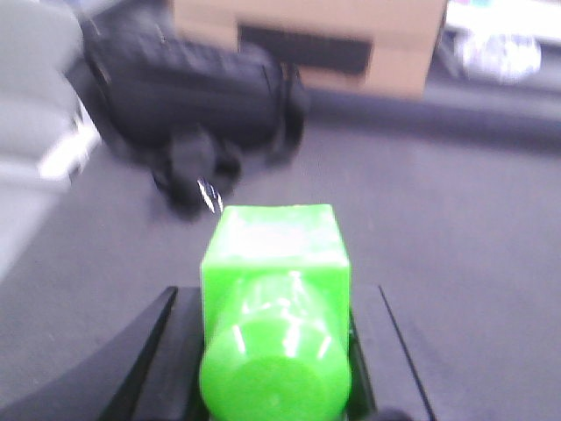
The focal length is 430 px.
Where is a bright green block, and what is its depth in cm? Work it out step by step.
Position in the image: (275, 269)
Opposite edges: (204, 312), (348, 313)
Apparent span = √((348 - 204)² + (313 - 312)²) = 144 px
True span ≈ 3.0 cm
Distance = focal length × true span / apparent span = 430 × 3.0 / 144 = 9.0 cm
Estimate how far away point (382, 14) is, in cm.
71.5
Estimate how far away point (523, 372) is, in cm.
43.1
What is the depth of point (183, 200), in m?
0.548
